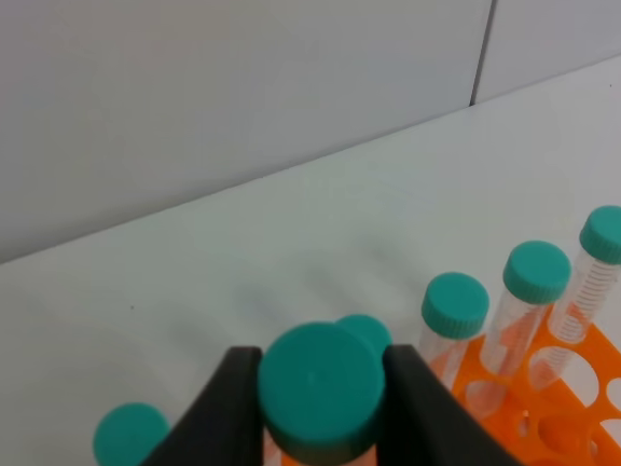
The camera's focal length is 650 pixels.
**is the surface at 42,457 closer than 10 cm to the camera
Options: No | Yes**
No

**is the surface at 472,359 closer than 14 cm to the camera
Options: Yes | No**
No

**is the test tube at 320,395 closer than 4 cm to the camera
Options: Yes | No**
No

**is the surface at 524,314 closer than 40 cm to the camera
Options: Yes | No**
Yes

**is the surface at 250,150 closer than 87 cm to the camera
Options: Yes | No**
Yes

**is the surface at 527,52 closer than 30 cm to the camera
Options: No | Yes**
No

